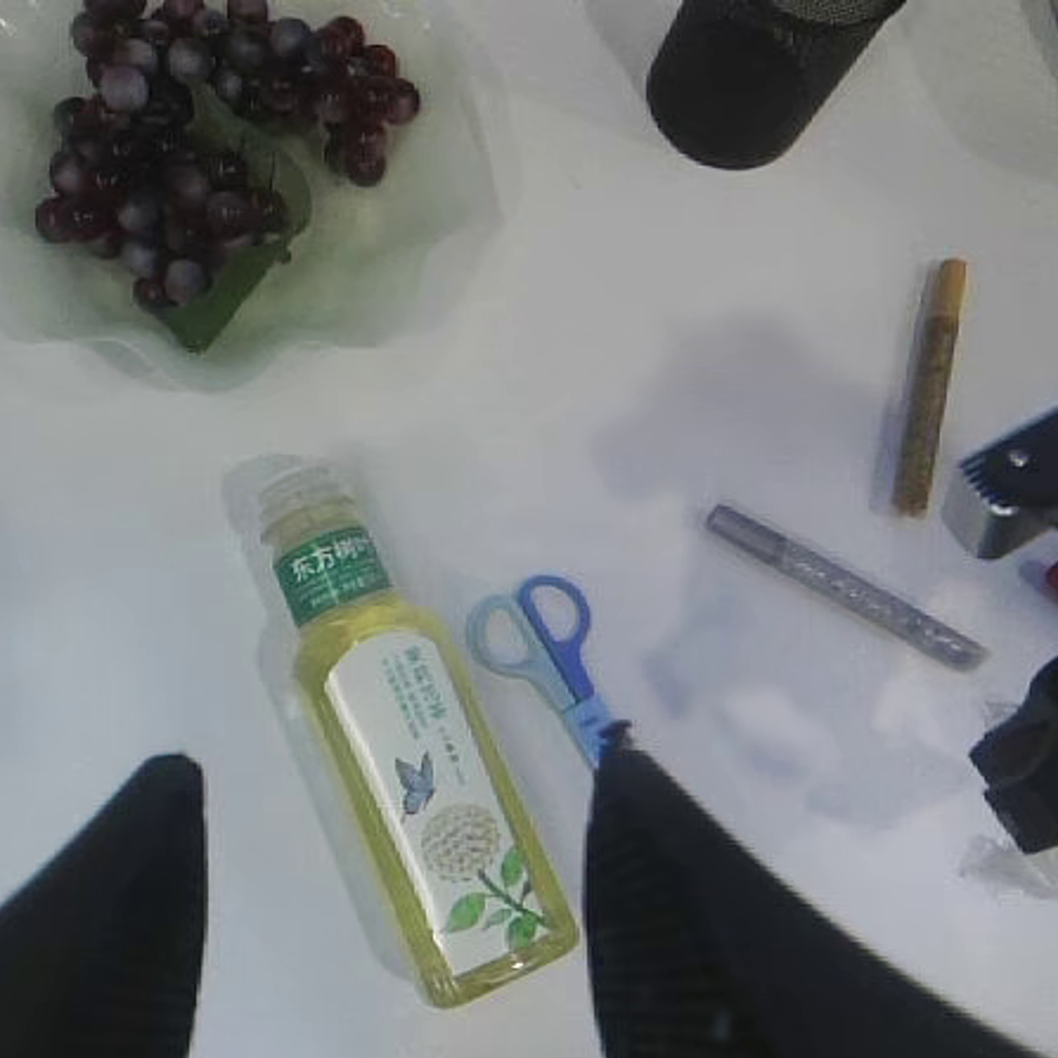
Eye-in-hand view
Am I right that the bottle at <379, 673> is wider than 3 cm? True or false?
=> true
